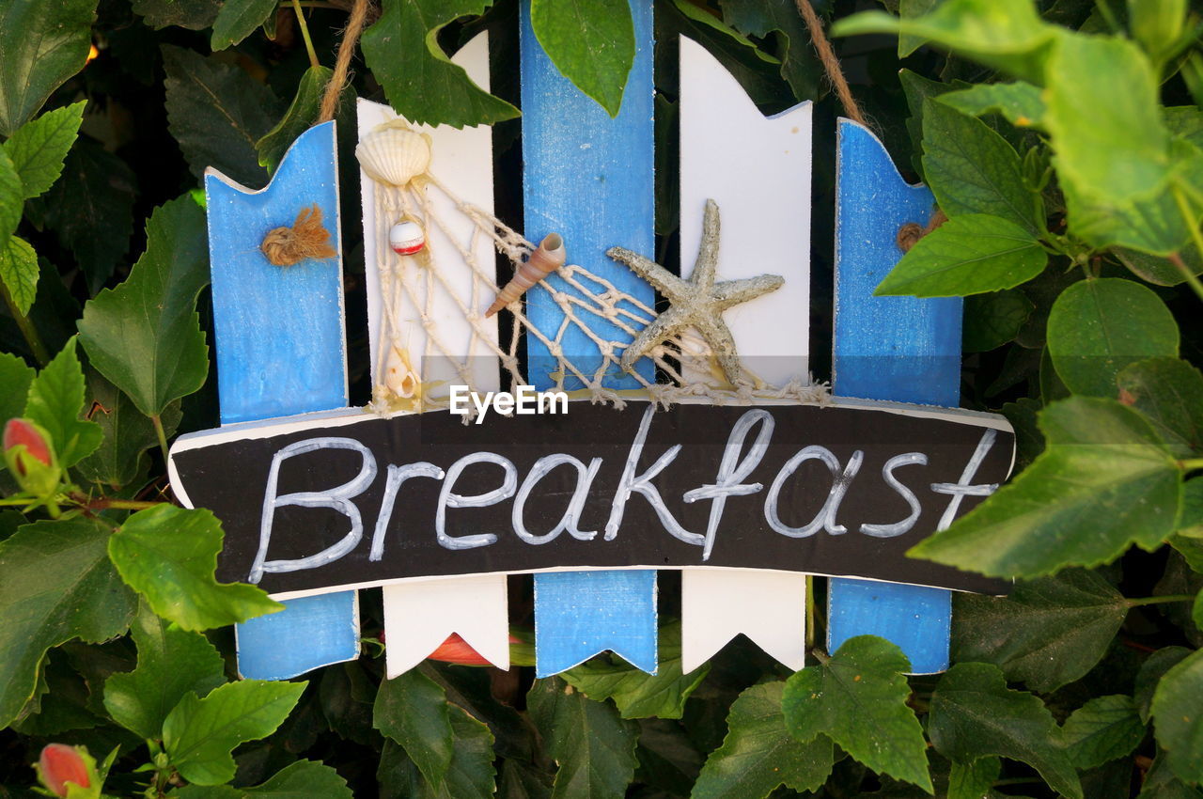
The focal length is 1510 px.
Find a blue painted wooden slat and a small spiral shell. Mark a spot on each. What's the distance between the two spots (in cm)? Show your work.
Blue painted wooden slat: at (282, 368), depth ~ 56.7 cm
Small spiral shell: at (531, 271), depth ~ 55.6 cm
Gap across the image ~ 10.0 cm
Depth gap = 56.7 - 55.6 = 1.1 cm
Distance = sqrt(gap across the image**2 + depth gap**2) = sqrt(10.0**2 + 1.1**2) = 10.1 cm
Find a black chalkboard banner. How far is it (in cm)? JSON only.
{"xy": [591, 490], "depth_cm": 57.1}
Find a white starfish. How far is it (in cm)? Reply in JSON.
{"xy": [695, 299], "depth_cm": 56.6}
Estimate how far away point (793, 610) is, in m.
0.594
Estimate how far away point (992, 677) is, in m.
0.585
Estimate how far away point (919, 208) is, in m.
0.571
